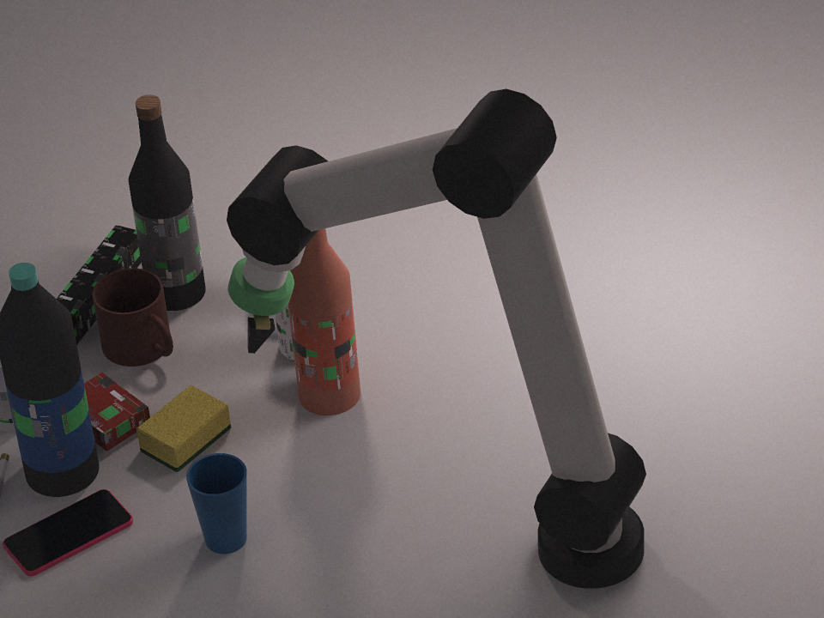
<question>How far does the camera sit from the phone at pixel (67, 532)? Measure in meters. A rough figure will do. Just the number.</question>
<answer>3.0</answer>
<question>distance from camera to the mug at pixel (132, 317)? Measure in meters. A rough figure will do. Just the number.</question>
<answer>3.2</answer>
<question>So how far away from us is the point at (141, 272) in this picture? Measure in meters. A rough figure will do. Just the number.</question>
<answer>3.2</answer>
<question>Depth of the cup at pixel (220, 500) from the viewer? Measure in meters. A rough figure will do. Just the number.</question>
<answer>2.9</answer>
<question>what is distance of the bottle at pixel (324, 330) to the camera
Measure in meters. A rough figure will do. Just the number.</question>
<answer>3.0</answer>
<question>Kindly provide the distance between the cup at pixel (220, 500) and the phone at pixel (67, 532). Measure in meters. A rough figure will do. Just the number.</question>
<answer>0.2</answer>
